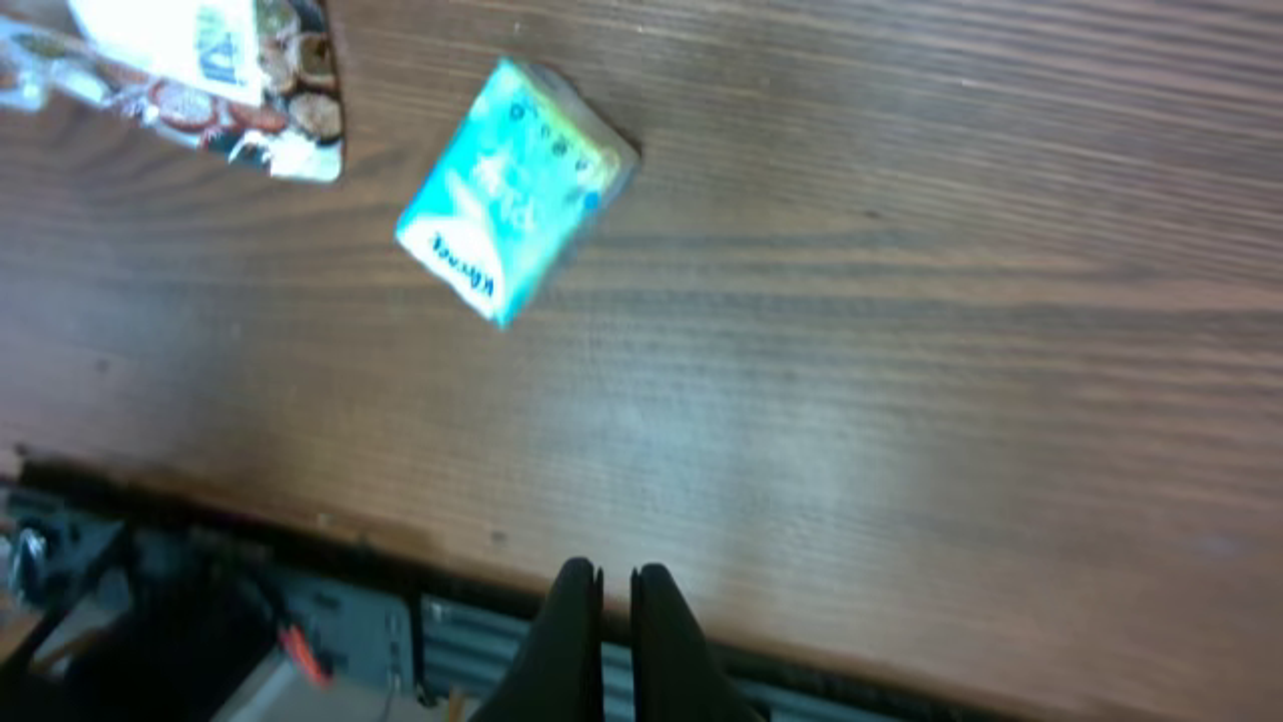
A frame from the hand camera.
distance camera to the teal Kleenex tissue pack at <518, 191>: 20.7 centimeters.
the teal Kleenex tissue pack at <518, 191> overall length: 7.7 centimeters.
estimated width of the teal Kleenex tissue pack at <518, 191>: 5.1 centimeters.
